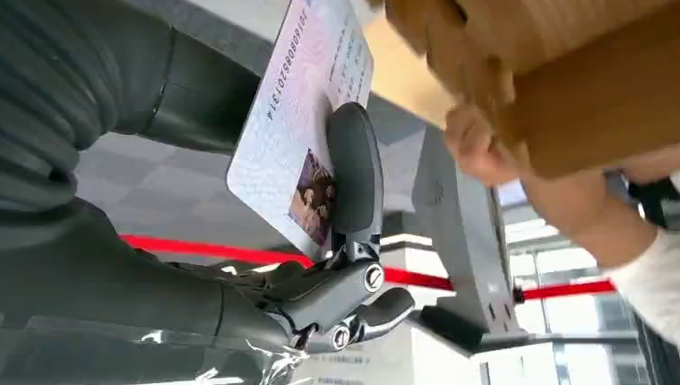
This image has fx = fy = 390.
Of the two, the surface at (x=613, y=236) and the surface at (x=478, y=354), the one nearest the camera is the surface at (x=613, y=236).
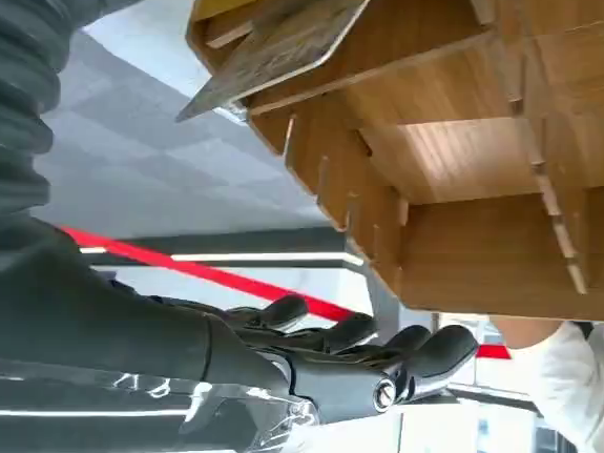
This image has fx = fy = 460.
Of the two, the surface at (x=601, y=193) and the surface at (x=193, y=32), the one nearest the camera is the surface at (x=193, y=32).
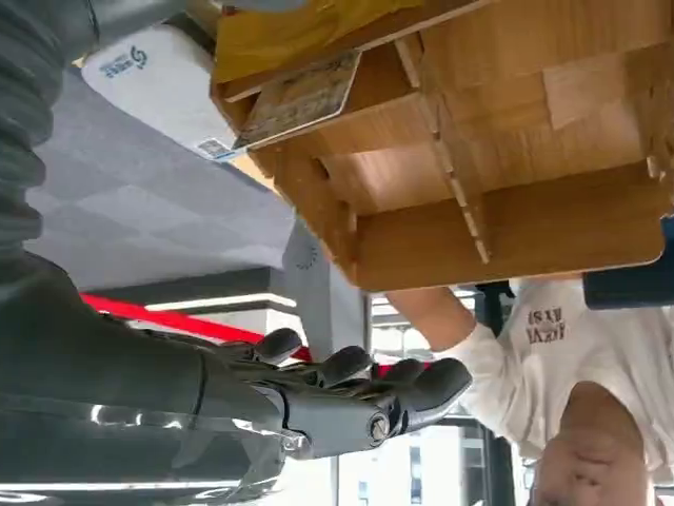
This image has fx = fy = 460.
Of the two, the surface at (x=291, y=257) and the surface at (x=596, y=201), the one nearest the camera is the surface at (x=596, y=201).
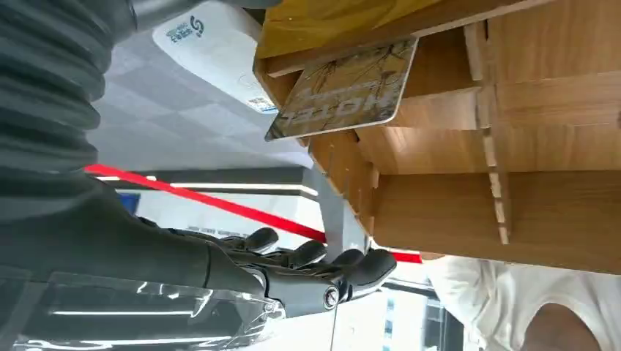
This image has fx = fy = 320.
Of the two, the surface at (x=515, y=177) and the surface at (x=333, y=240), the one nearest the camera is the surface at (x=515, y=177).
